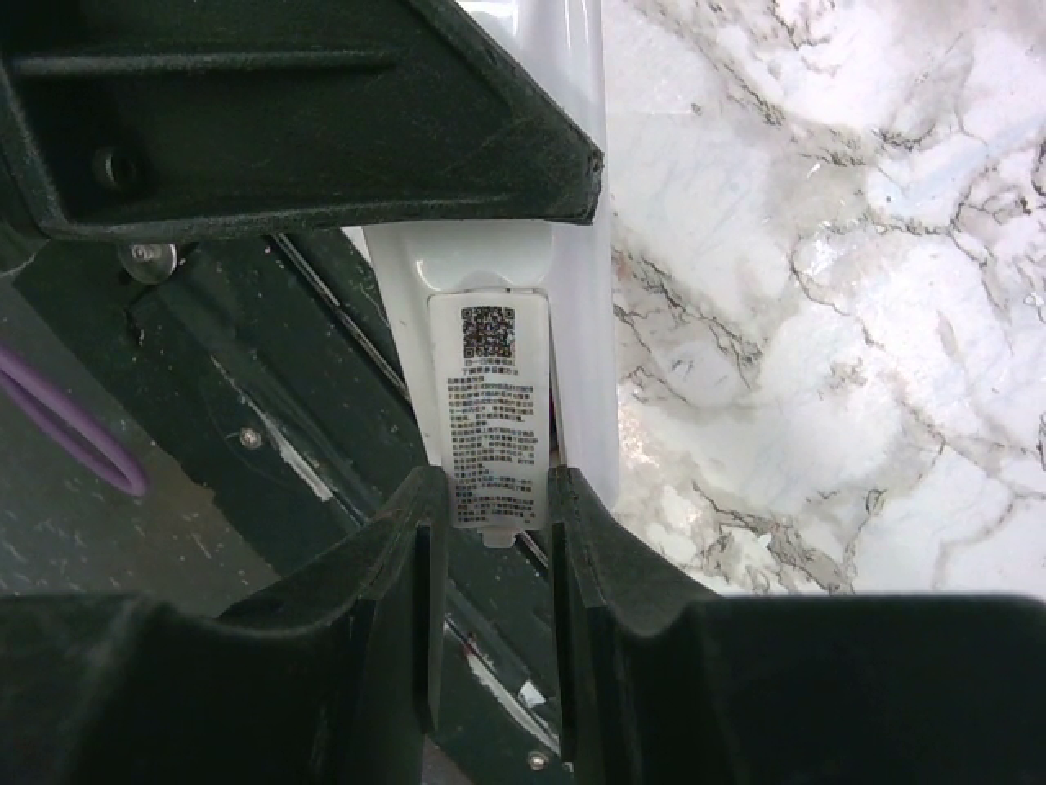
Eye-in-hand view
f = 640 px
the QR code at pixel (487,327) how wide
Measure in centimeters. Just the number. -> 1.0
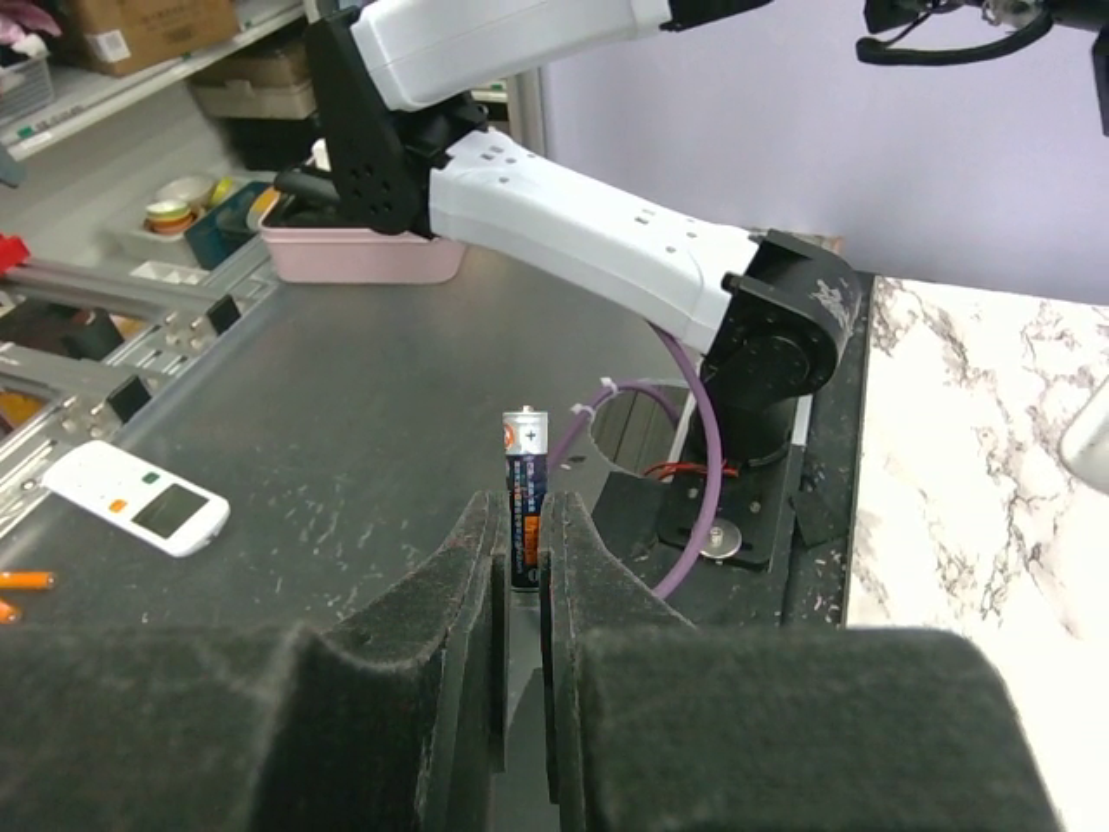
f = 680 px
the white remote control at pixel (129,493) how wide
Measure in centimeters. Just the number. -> 5.0
